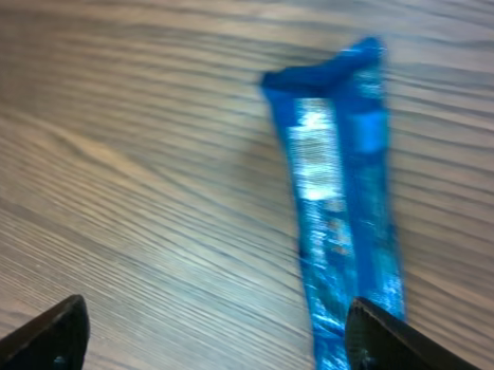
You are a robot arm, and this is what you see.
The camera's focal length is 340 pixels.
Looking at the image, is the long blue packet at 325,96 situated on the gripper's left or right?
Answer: right
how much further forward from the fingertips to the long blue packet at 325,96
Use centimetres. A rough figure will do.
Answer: 9
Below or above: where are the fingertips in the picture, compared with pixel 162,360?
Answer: above
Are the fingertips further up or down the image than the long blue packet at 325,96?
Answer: down
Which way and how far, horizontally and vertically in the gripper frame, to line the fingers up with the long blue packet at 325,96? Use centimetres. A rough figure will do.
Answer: 5 right and 4 up
